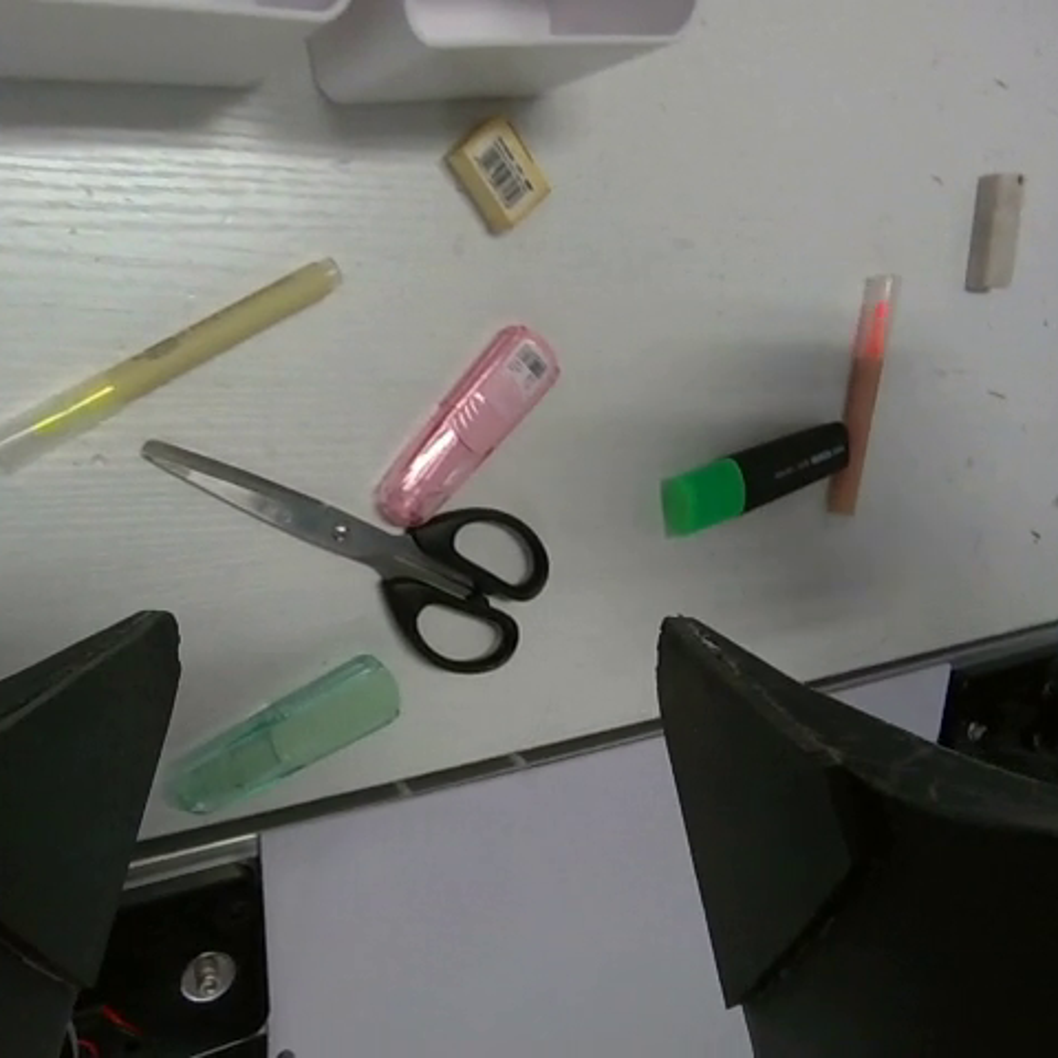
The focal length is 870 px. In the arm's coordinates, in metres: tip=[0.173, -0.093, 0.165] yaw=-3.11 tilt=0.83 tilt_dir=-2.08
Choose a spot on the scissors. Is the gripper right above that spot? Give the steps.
Scissors: pixel (419, 563)
Going straight down, the gripper lands at: (199, 505)
Error right in the picture ≈ 0.077 m
Error up in the picture ≈ -0.026 m
Picture right, in the arm's axes = (cos(yaw), sin(yaw)) = (cos(-3.11), sin(-3.11)) = (-1.000, -0.032)
Picture up, in the arm's axes = (-sin(yaw), cos(yaw)) = (0.032, -1.000)
Move = error right · picture right + error up · picture up = 0.077 · (-1.000, -0.032) + (-0.026) · (0.032, -1.000) = (-0.078, 0.024) m
Target = tip + move = (0.173, -0.093) + (-0.078, 0.024) = (0.095, -0.069) m
Distance to move = √((-0.078)² + 0.024²) = 0.082 m
Lined up (within 0.02 m)? 0.082 ≥ 0.02, so no
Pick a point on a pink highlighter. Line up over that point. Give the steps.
Pink highlighter: pixel (512, 375)
Going straight down, the gripper lands at: (199, 505)
Error right in the picture ≈ 0.111 m
Error up in the picture ≈ 0.042 m
Picture right, in the arm's axes = (cos(yaw), sin(yaw)) = (cos(-3.11), sin(-3.11)) = (-1.000, -0.032)
Picture up, in the arm's axes = (-sin(yaw), cos(yaw)) = (0.032, -1.000)
Move = error right · picture right + error up · picture up = 0.111 · (-1.000, -0.032) + 0.042 · (0.032, -1.000) = (-0.110, -0.046) m
Target = tip + move = (0.173, -0.093) + (-0.110, -0.046) = (0.063, -0.139) m
Distance to move = √((-0.110)² + (-0.046)²) = 0.119 m
Lined up before moving (within 0.02 m)? 0.119 ≥ 0.02, so no
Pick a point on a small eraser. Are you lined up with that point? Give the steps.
Small eraser: pixel (492, 164)
Going straight down, the gripper lands at: (199, 505)
Error right in the picture ≈ 0.101 m
Error up in the picture ≈ 0.113 m
Picture right, in the arm's axes = (cos(yaw), sin(yaw)) = (cos(-3.11), sin(-3.11)) = (-1.000, -0.032)
Picture up, in the arm's axes = (-sin(yaw), cos(yaw)) = (0.032, -1.000)
Move = error right · picture right + error up · picture up = 0.101 · (-1.000, -0.032) + 0.113 · (0.032, -1.000) = (-0.097, -0.116) m
Target = tip + move = (0.173, -0.093) + (-0.097, -0.116) = (0.076, -0.209) m
Distance to move = √((-0.097)² + (-0.116)²) = 0.151 m
Lined up (within 0.02 m)? 0.151 ≥ 0.02, so no
